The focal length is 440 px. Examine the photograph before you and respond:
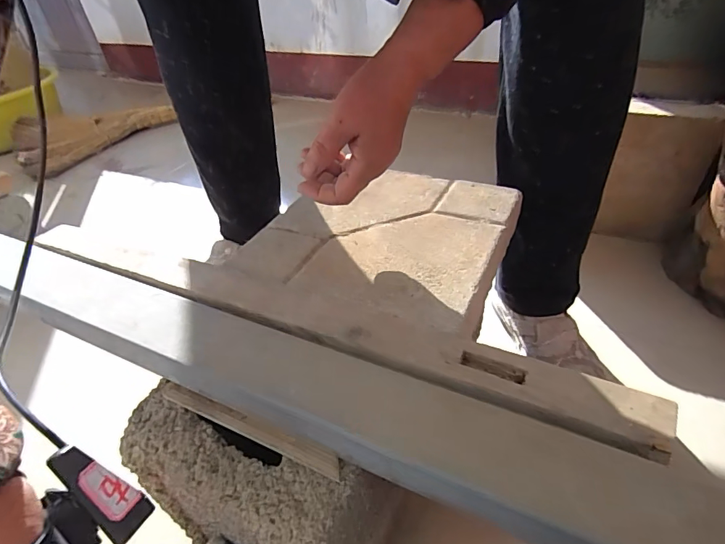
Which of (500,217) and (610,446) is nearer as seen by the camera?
(610,446)

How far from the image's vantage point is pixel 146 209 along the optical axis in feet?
3.745

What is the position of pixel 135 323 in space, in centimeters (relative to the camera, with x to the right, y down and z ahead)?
(-18.7, 4.2, 36.3)

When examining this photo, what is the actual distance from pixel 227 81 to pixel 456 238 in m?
0.336

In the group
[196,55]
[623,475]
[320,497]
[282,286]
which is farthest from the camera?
[196,55]

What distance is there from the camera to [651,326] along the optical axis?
59.9 centimetres

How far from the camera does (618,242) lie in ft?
2.256

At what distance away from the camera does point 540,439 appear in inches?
9.97

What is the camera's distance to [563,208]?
48.1 centimetres

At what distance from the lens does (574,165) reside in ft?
1.485

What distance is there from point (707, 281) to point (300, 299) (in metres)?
0.564

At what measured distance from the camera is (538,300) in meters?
0.527

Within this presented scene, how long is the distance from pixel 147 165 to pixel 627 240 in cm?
110.8

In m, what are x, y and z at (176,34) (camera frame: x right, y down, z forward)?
(-0.205, -0.261, 0.484)

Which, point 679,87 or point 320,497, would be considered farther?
point 679,87

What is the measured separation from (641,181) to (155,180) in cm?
109.3

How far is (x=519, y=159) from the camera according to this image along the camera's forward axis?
472 mm

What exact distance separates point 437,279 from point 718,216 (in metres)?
0.445

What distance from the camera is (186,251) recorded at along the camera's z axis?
1197mm

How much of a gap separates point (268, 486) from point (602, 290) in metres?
0.554

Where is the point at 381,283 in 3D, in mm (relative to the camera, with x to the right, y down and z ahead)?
(16, 10, 371)

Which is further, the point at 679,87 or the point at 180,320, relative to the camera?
the point at 679,87

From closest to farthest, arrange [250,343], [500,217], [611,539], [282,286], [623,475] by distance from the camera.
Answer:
[611,539], [623,475], [250,343], [282,286], [500,217]
